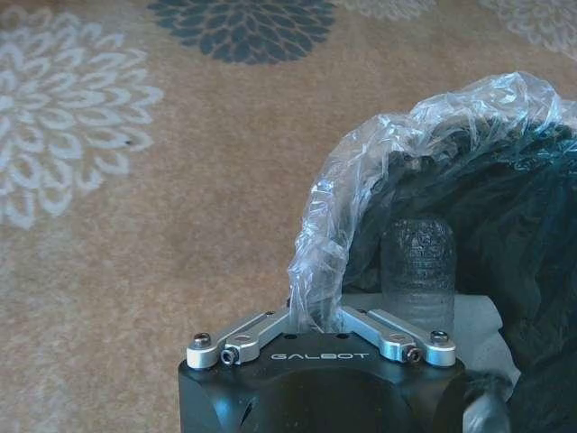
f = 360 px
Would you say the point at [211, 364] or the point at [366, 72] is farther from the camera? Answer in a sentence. As for the point at [211, 364] and the point at [366, 72], the farther away is the point at [366, 72].
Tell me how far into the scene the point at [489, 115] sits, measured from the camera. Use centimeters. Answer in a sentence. The point at [489, 115] appears at a camera distance of 18.0cm.
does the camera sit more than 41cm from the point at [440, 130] no
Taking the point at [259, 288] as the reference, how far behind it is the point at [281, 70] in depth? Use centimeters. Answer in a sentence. The front-to-back separation from the point at [259, 288] back to the point at [281, 70] is 18.8cm.
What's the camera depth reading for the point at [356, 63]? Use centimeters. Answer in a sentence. The camera is separated from the point at [356, 63] by 69.6cm.
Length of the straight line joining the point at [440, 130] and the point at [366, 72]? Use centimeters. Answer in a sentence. The vector from the point at [440, 130] to the point at [366, 72] has a length of 57.1cm.
